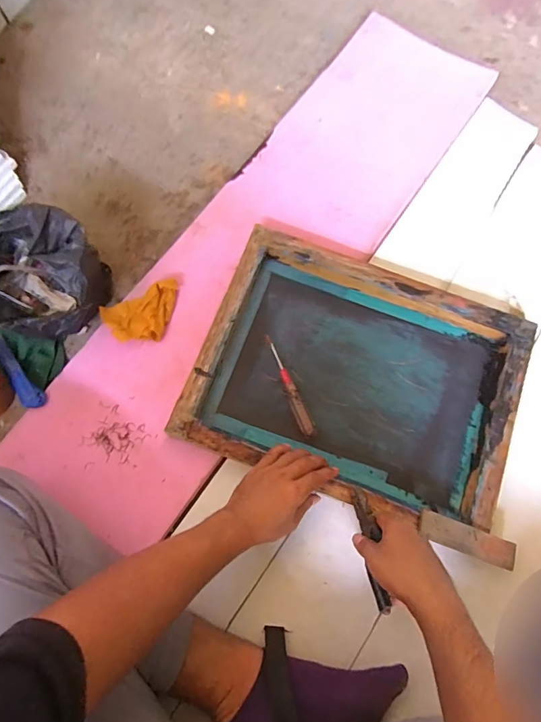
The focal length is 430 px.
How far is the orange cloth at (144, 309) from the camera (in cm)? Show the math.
Opposite edges: (101, 322), (179, 284)
Actual span ~ 13.3 cm
Span in the image = sqrt((179 - 101)**2 + (322 - 284)**2) = 87 px
Depth = focal length * actual span / span in the image = 430 * 13.3 / 87 = 65.7 cm
